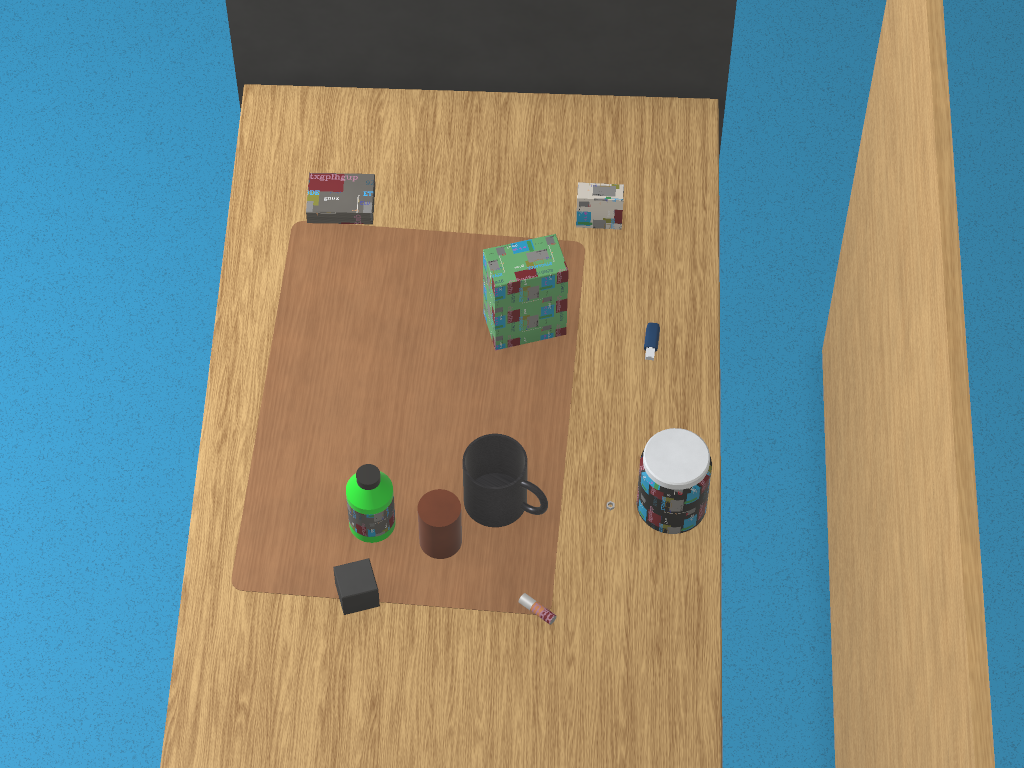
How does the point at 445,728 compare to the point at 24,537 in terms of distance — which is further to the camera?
the point at 24,537

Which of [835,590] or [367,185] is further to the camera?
[835,590]

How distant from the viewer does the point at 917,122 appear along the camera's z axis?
3.145 meters

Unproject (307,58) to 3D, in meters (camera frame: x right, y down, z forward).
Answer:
(-0.287, -0.456, 3.620)

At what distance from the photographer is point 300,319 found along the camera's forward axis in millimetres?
3452

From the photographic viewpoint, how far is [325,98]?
365.9cm

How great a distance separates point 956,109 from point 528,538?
1.587 m

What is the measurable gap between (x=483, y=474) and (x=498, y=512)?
83 mm

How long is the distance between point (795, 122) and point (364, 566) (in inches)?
63.03

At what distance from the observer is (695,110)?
3648mm

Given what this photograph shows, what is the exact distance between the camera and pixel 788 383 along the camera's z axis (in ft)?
13.729

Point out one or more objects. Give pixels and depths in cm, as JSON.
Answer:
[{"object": "box", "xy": [599, 205], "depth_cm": 349.0}]

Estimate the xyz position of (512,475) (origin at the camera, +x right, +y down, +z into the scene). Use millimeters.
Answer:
(1, 117, 3308)

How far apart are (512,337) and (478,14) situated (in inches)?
18.17

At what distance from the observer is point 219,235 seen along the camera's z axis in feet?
14.254

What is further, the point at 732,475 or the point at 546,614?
the point at 732,475

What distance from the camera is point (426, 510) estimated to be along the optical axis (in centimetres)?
319.7

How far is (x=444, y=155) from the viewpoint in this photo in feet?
11.824
